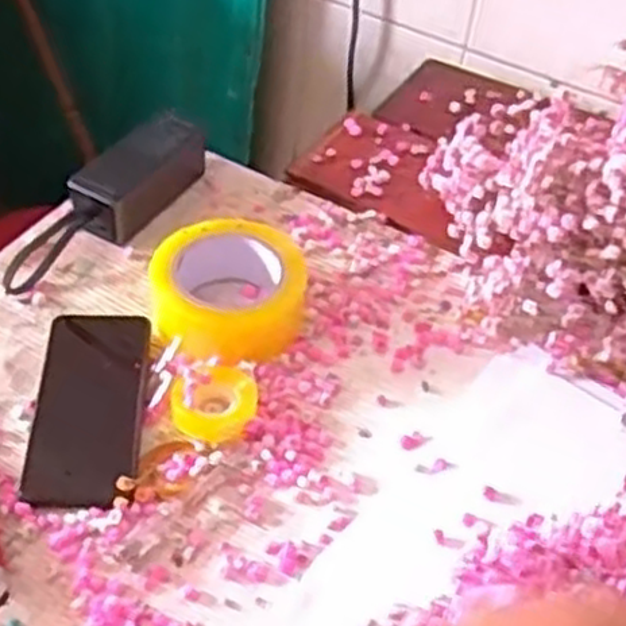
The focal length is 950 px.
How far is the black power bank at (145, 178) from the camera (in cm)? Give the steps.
Edge pixels: (83, 229), (198, 127)
Actual size ~ 13.1 cm
Apparent size = sqrt((198 - 83)**2 + (229 - 127)**2) = 154 px
Depth = focal length * actual size / apparent size = 950 * 13.1 / 154 = 80.8 cm
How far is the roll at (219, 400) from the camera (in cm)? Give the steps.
Edge pixels: (168, 405), (257, 405)
Actual size ~ 6.2 cm
Apparent size = 257 - 168 = 89 px
Depth = focal length * actual size / apparent size = 950 * 6.2 / 89 = 66.2 cm
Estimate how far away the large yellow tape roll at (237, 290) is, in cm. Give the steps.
Edge pixels: (149, 290), (307, 290)
Actual size ~ 11.9 cm
Apparent size = 307 - 149 = 158 px
Depth = focal length * actual size / apparent size = 950 * 11.9 / 158 = 71.6 cm
